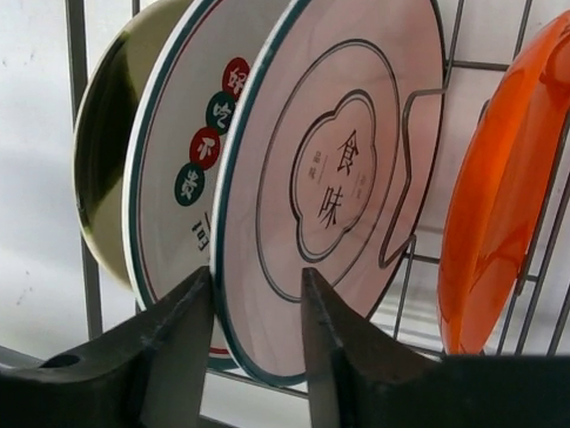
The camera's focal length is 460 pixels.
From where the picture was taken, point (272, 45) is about 12.7 cm away.
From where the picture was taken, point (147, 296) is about 15.1 cm away.
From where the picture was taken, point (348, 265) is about 20.6 cm away.
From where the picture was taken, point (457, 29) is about 24.9 cm away.
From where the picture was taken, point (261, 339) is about 15.5 cm away.
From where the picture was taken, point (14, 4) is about 32.0 cm away.
